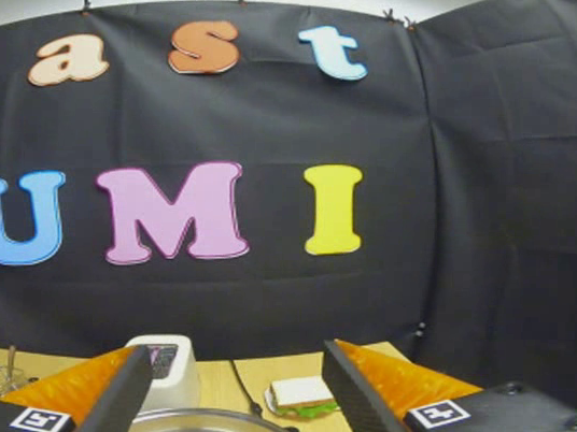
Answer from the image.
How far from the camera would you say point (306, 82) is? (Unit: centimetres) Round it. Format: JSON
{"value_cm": 76}
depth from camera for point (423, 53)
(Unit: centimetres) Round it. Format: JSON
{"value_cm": 81}
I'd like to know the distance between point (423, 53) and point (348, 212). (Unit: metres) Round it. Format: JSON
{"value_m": 0.64}
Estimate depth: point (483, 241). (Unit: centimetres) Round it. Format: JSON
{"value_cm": 76}
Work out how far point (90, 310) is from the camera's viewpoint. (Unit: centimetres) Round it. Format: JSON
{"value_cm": 67}
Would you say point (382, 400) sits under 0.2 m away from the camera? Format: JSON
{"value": true}
